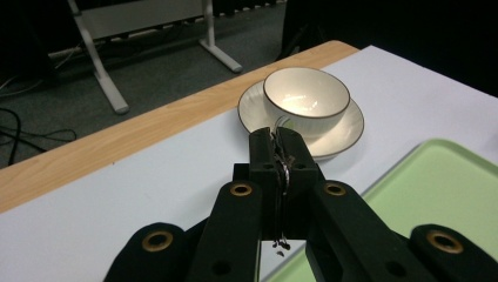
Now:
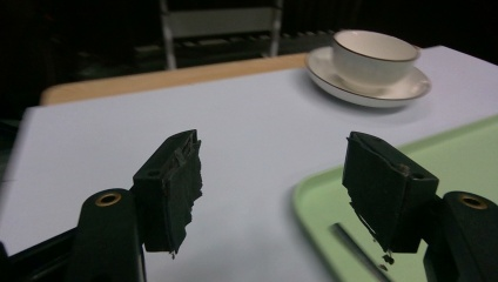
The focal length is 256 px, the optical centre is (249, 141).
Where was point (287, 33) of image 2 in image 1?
[222, 12]
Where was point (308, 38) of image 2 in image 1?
[244, 14]
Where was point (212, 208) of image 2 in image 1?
out of view
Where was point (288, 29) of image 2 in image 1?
[222, 8]
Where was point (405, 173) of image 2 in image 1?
on the gripper
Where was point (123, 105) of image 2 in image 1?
[31, 217]
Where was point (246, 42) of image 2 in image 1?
[179, 29]
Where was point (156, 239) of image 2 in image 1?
on the gripper
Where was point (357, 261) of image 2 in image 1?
out of view
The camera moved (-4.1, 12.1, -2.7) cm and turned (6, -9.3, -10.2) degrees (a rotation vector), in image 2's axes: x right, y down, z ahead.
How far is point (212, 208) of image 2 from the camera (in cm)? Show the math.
In image 1: out of view, so can't triangulate
Depth ~ 21.9 cm
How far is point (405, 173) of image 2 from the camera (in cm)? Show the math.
In image 1: it moves with the camera, so can't triangulate
Depth ~ 7.2 cm
